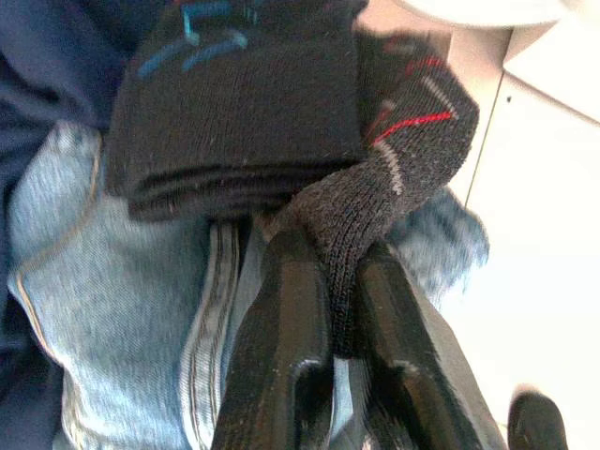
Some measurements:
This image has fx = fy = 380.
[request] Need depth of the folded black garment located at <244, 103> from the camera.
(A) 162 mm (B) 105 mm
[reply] (B)
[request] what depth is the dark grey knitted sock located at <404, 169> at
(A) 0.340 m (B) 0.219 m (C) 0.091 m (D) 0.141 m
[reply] (C)
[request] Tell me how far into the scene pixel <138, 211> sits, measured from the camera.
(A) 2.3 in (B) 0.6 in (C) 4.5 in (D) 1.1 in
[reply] (C)
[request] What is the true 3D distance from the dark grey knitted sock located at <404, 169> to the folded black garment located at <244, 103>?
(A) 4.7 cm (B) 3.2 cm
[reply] (A)
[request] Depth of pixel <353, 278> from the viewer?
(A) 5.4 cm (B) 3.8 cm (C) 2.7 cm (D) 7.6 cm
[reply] (D)
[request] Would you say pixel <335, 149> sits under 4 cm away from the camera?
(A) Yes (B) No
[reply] (B)
